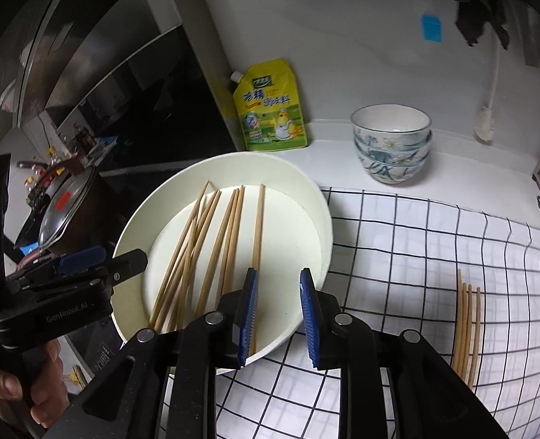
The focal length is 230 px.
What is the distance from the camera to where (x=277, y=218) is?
0.296m

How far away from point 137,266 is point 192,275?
0.136m

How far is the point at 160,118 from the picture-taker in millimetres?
404

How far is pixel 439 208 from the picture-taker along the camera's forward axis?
23.4 cm

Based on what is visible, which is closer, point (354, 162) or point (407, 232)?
point (407, 232)

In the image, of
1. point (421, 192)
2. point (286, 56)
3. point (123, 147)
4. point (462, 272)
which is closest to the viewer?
point (462, 272)

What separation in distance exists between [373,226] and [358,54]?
0.901 feet

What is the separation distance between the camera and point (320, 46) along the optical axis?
0.279 meters

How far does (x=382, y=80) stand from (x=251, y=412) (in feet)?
1.632

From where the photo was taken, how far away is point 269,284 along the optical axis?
244mm

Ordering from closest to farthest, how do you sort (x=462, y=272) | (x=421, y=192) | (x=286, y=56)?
(x=462, y=272) → (x=421, y=192) → (x=286, y=56)

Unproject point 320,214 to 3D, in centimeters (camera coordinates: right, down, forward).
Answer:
(5.2, -0.6, 23.1)

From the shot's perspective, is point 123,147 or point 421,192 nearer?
point 421,192

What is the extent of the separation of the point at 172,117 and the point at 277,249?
34.6 cm

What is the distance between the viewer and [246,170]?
0.328 meters

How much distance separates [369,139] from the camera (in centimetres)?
25.4

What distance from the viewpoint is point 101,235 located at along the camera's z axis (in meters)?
0.308

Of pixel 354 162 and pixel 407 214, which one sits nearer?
pixel 407 214

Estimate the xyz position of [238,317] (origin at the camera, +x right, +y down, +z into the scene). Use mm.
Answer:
(-13, 38, 81)

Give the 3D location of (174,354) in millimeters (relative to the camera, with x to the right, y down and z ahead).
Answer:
(-35, 48, 65)

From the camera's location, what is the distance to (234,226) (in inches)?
11.86

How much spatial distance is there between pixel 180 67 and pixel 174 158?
24.5cm

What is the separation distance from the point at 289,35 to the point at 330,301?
38.9 centimetres
